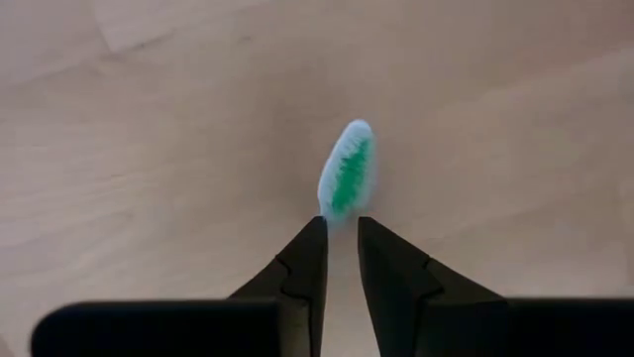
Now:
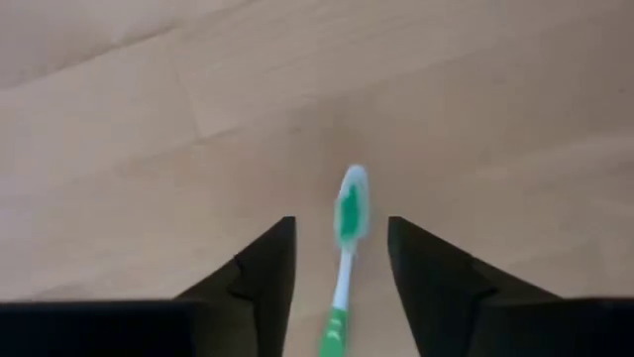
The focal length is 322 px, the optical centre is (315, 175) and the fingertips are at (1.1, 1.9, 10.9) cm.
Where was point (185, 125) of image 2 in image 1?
[86, 32]
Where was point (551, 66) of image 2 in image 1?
out of view
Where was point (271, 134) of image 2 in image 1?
[215, 46]
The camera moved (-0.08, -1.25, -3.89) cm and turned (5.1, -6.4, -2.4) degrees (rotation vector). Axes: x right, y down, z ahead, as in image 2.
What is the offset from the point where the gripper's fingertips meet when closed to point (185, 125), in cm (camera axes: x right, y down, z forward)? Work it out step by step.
Match in image 1: (86, 32)
Lens distortion: small
Without the rotation = (86, 32) rotated by (-5.1, 6.4, 2.4) degrees = (148, 65)
Disparity in y = 65 - 125 = -60 px
Pixels from centre = 65 - 175 = -110 px
Depth = (focal length * move down - pixels from centre * move ahead) / disparity = (322 * (-1.25) - (-110) * (-3.89)) / (-60) = (-402.5 - 427.9) / (-60) = -830.4 / (-60) = 13.8 cm
Right of the camera = (x - centre x) * depth / focal length = (185 - 315) * 13.8 / 322 = -5.6 cm
Down from the camera = (y - centre y) * depth / focal length = (125 - 175) * 13.8 / 322 = -2.1 cm
From the fingertips = (right, down, depth) - fingertips = (-5.6, -2.1, 13.8) - (1.1, 1.9, 10.9) = (-6.7, -4.0, 2.9) cm
Between the fingers? no
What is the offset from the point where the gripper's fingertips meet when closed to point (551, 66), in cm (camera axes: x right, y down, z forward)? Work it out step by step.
Match in image 1: out of view, so can't triangulate
Depth by eye ≈ 13.0 cm
Right of the camera = (x - centre x) * depth / focal length = (551 - 315) * 13.0 / 322 = 9.5 cm
Down from the camera = (y - centre y) * depth / focal length = (66 - 175) * 13.0 / 322 = -4.4 cm
From the fingertips = (right, down, depth) - fingertips = (9.5, -4.4, 13.0) - (1.1, 1.9, 10.9) = (8.4, -6.3, 2.1) cm
Between the fingers? no
